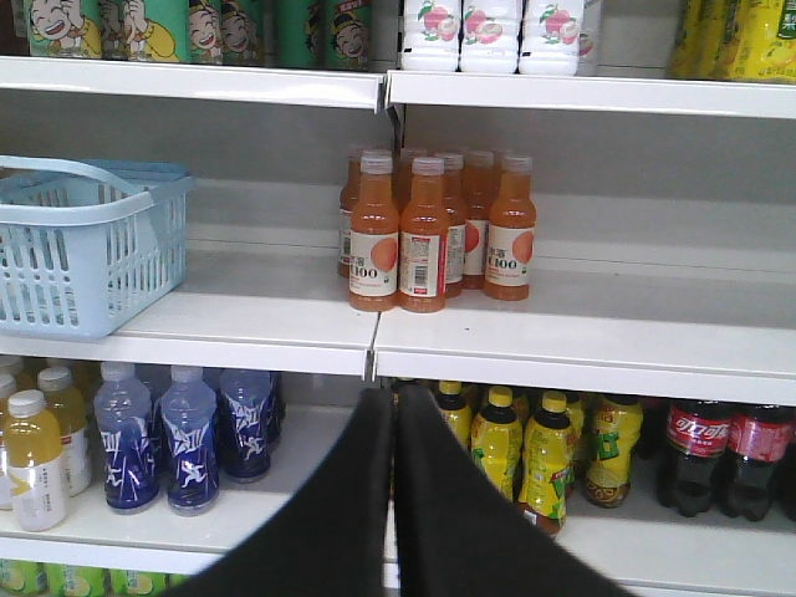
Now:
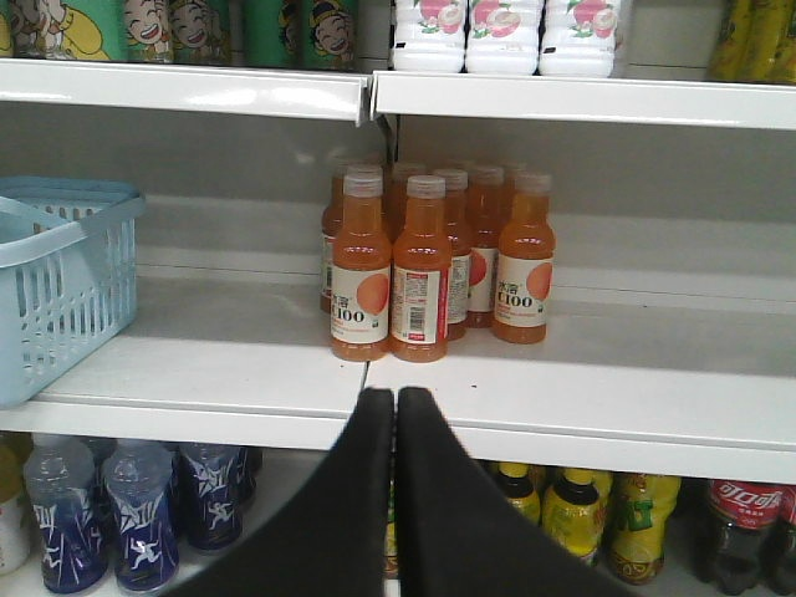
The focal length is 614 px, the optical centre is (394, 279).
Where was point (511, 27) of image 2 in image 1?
[496, 36]
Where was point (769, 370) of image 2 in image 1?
[714, 320]
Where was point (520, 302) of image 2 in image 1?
[507, 265]
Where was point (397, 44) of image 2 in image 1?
[405, 49]
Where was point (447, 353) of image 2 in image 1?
[445, 306]
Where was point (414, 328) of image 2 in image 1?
[418, 284]
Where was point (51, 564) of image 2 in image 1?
[114, 483]
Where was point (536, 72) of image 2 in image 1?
[516, 72]
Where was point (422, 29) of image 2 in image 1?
[425, 37]
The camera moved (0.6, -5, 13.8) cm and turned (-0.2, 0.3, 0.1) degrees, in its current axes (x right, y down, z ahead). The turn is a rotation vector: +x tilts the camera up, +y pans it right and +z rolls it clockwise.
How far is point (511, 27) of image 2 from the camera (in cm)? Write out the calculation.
In image 1: (496, 36)
Lens distortion: small
With the camera's turn undone = (496, 36) rotated by (0.2, -0.3, -0.1) degrees = (492, 34)
Shift in x = 492 - 511 = -19 px
Pixels from centre = 492 - 394 = 98 px
Depth = (focal length * move right - pixels from centre * move ahead) / shift = (614 * 0.6 - 98 * 13.8) / (-19) = (368.4 - 1352.4) / (-19) = -984 / (-19) = 51.8 cm
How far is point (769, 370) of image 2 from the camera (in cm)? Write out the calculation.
In image 1: (714, 320)
Lens distortion: small
With the camera's turn undone = (714, 320) rotated by (0.2, -0.3, -0.1) degrees = (710, 317)
Shift in x = 710 - 769 = -59 px
Pixels from centre = 710 - 394 = 316 px
Depth = (focal length * move right - pixels from centre * move ahead) / shift = (614 * 0.6 - 316 * 13.8) / (-59) = (368.4 - 4360.8) / (-59) = -3992.4 / (-59) = 67.7 cm
